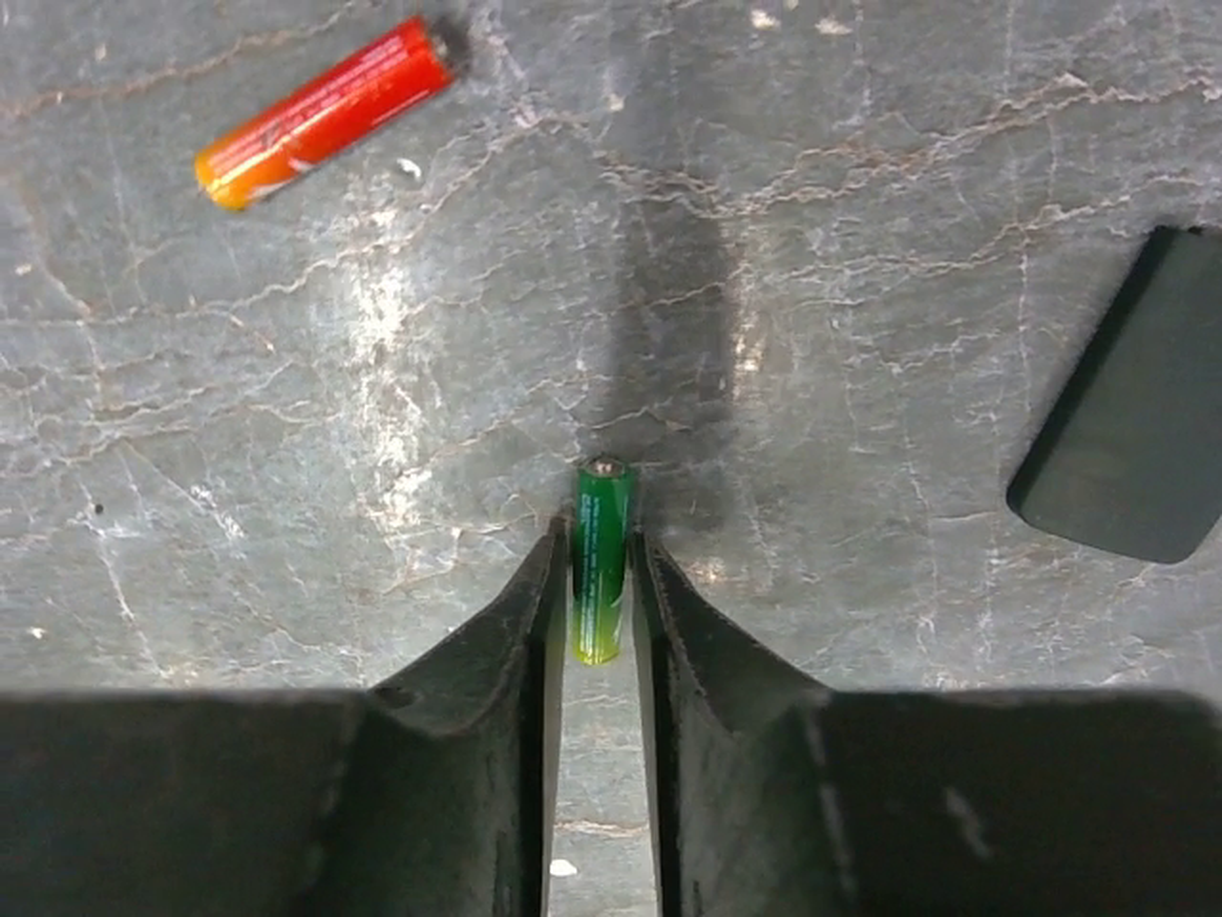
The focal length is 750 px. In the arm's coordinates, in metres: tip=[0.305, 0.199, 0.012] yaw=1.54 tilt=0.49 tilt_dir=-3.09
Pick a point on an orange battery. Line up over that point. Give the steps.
Orange battery: pixel (405, 67)
Spot straight below the gripper: (596, 551)
Gap right in the image ≈ -0.027 m
Gap up in the image ≈ 0.085 m
Image right, in the arm's axes = (cos(yaw), sin(yaw)) = (cos(1.54), sin(1.54)) = (0.031, 1.000)
Image up, in the arm's axes = (-sin(yaw), cos(yaw)) = (-1.000, 0.031)
Move = gap right * image right + gap up * image up = -0.027 * (0.031, 1.000) + 0.085 * (-1.000, 0.031) = (-0.086, -0.024) m
New position = tip + move = (0.305, 0.199) + (-0.086, -0.024) = (0.219, 0.175) m
Distance to move = sqrt((-0.086)^2 + (-0.024)^2) = 0.089 m
Lined up before moving (within 0.02 m)? 0.089 >= 0.02, so no
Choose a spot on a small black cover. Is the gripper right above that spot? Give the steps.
Small black cover: pixel (1117, 476)
Spot straight below the gripper: (596, 551)
Gap right in the image ≈ 0.096 m
Gap up in the image ≈ 0.018 m
Image right, in the arm's axes = (cos(yaw), sin(yaw)) = (cos(1.54), sin(1.54)) = (0.031, 1.000)
Image up, in the arm's axes = (-sin(yaw), cos(yaw)) = (-1.000, 0.031)
Move = gap right * image right + gap up * image up = 0.096 * (0.031, 1.000) + 0.018 * (-1.000, 0.031) = (-0.015, 0.097) m
New position = tip + move = (0.305, 0.199) + (-0.015, 0.097) = (0.290, 0.296) m
Distance to move = sqrt((-0.015)^2 + 0.097^2) = 0.098 m
Lined up (within 0.02 m)? 0.098 >= 0.02, so no
